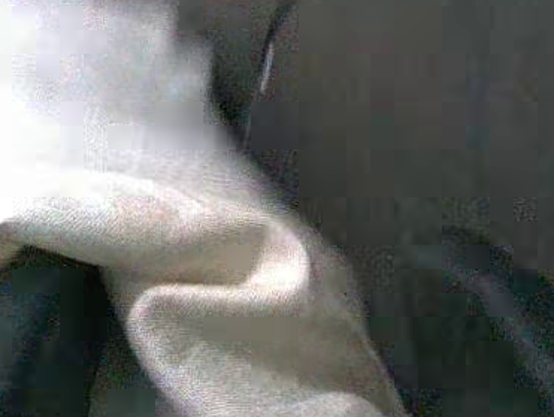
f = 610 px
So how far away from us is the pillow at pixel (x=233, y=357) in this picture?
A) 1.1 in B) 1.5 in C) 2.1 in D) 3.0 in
D) 3.0 in
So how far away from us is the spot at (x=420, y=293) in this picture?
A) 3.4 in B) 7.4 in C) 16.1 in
A) 3.4 in
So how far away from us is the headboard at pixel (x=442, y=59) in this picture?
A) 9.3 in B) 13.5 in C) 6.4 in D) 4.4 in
A) 9.3 in
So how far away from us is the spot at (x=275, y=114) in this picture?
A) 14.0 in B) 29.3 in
A) 14.0 in
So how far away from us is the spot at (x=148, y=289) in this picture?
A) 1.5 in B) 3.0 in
B) 3.0 in
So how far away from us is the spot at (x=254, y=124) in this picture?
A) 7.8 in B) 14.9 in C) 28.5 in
B) 14.9 in
